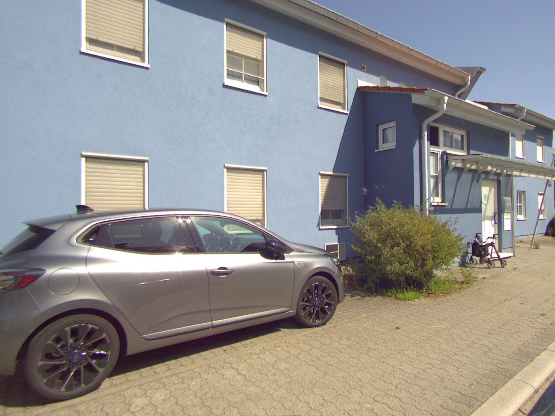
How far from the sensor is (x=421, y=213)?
21.7 feet

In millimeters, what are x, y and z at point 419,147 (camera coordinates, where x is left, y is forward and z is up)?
(-3231, 7657, 1329)

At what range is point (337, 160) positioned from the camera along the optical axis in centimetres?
826

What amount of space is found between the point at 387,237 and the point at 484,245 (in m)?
4.00

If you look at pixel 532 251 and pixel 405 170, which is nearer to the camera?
pixel 405 170

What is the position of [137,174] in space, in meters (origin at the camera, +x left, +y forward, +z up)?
(2.33, 5.89, 0.55)

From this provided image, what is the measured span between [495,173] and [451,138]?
2.19 metres

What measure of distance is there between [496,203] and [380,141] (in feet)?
14.8

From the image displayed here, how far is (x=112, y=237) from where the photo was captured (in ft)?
9.92

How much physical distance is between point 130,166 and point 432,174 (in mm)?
6678

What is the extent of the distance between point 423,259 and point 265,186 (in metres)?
3.41

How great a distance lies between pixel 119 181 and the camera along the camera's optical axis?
5738mm

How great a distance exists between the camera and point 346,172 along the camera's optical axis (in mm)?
8428

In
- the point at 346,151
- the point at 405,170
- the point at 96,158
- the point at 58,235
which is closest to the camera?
the point at 58,235

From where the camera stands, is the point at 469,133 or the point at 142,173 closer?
the point at 142,173

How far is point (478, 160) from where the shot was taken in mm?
9131

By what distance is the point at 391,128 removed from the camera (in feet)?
27.5

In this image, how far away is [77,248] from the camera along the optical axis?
2.86 metres

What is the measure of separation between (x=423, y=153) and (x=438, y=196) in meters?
1.23

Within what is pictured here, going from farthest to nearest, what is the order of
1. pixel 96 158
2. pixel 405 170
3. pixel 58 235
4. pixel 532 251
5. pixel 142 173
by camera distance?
1. pixel 532 251
2. pixel 405 170
3. pixel 142 173
4. pixel 96 158
5. pixel 58 235

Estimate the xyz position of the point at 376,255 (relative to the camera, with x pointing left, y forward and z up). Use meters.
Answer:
(-1.88, 6.45, -0.87)

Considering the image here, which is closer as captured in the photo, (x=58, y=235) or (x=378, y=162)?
(x=58, y=235)

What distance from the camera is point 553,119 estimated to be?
633 inches
